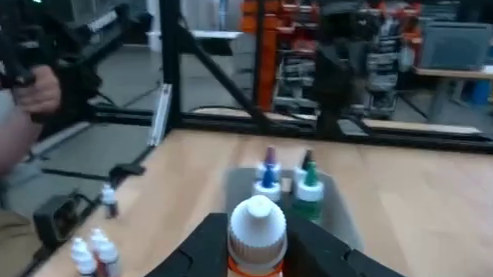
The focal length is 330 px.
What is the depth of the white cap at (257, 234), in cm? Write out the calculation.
True span ≈ 1.5 cm
Edges: (228, 234), (286, 234)
Span in pixels = 286 - 228 = 58 px
Distance = focal length × true span / span in pixels = 330 × 1.5 / 58 = 8.5 cm
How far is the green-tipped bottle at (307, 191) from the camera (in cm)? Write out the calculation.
True span ≈ 2.8 cm
Edges: (296, 189), (323, 194)
Span in pixels = √((323 - 296)² + (194 - 189)²) = 27 px
Distance = focal length × true span / span in pixels = 330 × 2.8 / 27 = 34.2 cm
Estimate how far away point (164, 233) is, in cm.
42.9
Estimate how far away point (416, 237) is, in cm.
42.6
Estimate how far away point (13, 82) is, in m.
0.562
